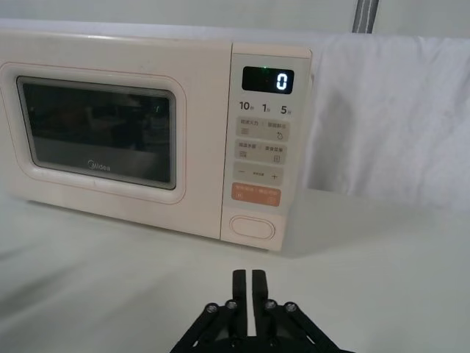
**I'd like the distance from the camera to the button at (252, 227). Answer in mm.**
Somewhere near 366 millimeters.

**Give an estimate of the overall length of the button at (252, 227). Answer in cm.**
My estimate is 5.7 centimeters.

